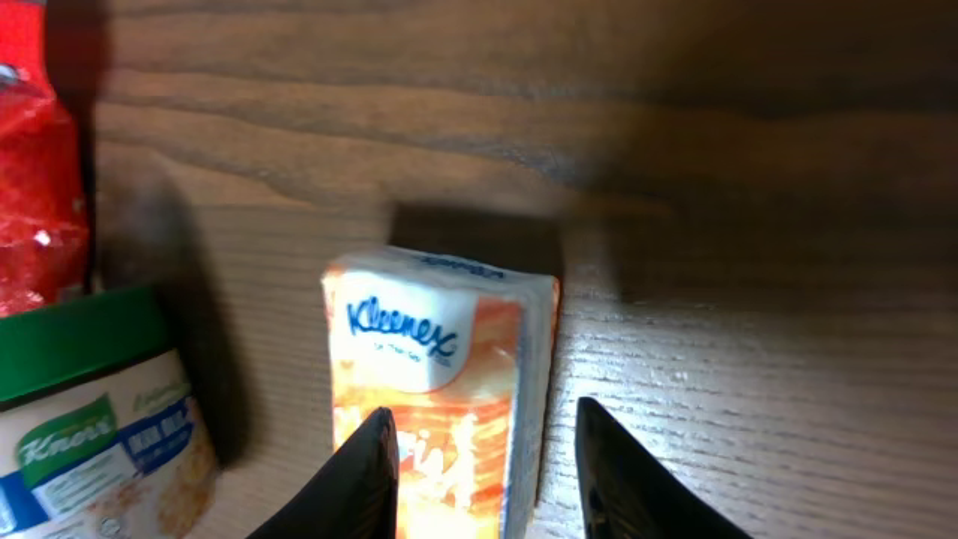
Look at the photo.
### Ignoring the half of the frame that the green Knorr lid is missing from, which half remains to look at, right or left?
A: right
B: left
B

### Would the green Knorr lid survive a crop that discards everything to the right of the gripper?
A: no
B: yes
B

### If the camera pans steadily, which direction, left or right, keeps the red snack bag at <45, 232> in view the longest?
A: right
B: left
B

